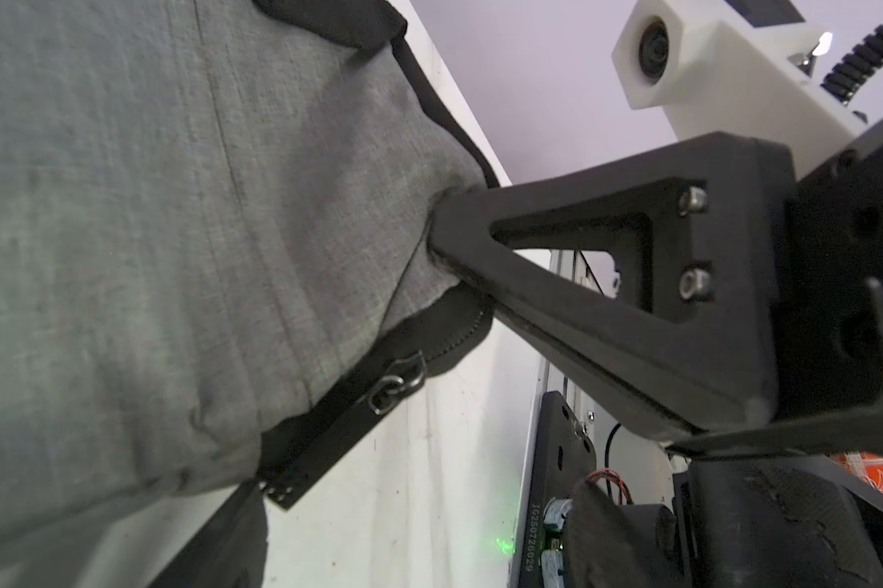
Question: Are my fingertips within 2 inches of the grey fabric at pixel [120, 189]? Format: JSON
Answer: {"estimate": false}

